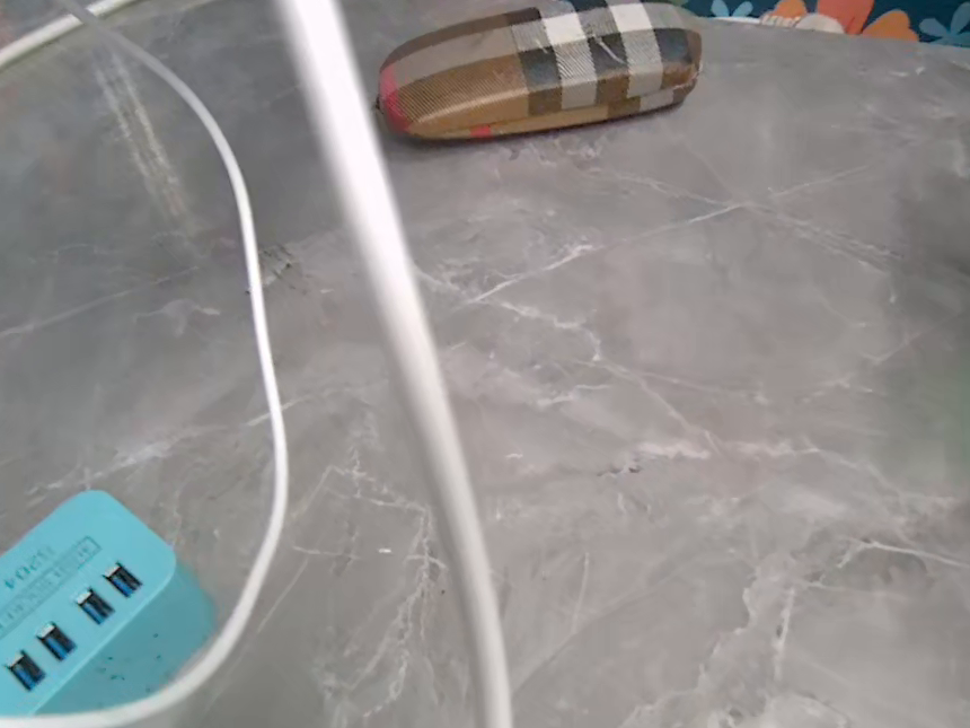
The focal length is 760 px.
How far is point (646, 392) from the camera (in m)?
0.29
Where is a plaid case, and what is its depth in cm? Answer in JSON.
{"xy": [596, 60], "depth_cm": 36.8}
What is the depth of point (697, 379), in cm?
28.9
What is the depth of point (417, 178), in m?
0.37
